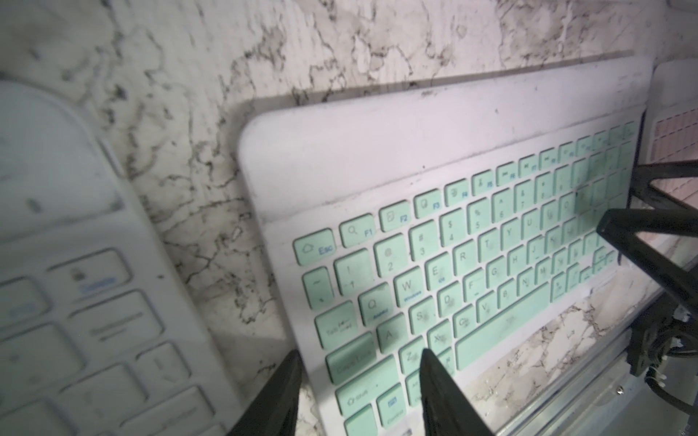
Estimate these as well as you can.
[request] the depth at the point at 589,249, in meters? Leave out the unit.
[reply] 0.160
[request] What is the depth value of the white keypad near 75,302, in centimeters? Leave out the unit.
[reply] 6.2
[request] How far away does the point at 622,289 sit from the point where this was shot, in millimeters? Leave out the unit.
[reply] 223
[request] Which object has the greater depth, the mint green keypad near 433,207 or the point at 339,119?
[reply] mint green keypad near 433,207
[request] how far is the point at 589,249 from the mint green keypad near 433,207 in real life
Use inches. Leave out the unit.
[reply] 5.4
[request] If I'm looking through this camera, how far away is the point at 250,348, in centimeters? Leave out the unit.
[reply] 8.4
